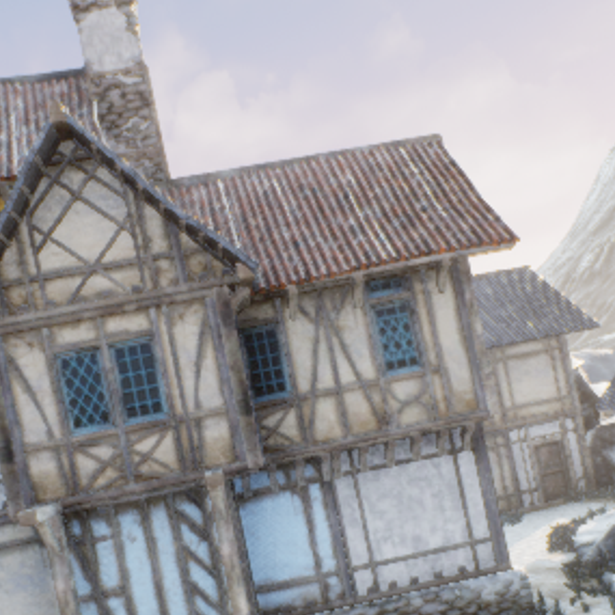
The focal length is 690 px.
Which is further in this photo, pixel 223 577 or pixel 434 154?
pixel 434 154

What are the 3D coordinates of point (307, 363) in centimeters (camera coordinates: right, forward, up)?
(-3, 1254, -107)

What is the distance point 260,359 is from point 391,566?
467cm

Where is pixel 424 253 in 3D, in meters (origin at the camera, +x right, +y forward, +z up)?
(2.03, 12.81, 0.86)

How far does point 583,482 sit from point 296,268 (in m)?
17.0

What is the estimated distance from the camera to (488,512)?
13036 millimetres

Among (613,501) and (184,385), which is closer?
(184,385)

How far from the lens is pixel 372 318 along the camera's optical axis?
507 inches

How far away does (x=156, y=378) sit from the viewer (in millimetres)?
10970

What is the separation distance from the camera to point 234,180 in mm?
14960

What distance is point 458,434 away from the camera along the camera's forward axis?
13.3 m

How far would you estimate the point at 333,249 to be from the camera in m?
13.0

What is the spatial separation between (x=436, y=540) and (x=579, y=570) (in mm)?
4203

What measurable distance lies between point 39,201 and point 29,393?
3.07m

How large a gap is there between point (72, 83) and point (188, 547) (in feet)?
34.0

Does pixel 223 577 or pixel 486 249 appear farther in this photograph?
pixel 486 249

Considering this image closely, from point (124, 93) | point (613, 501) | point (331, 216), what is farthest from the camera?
point (613, 501)

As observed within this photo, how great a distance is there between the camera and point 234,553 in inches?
404

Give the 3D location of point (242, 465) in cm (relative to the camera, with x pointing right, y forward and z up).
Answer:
(-106, 1084, -256)

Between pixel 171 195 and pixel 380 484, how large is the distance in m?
7.26

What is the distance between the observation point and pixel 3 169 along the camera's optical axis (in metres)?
12.8

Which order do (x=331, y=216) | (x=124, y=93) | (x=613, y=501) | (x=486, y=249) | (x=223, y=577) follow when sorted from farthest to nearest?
(x=613, y=501), (x=124, y=93), (x=331, y=216), (x=486, y=249), (x=223, y=577)

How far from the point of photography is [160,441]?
10.8m
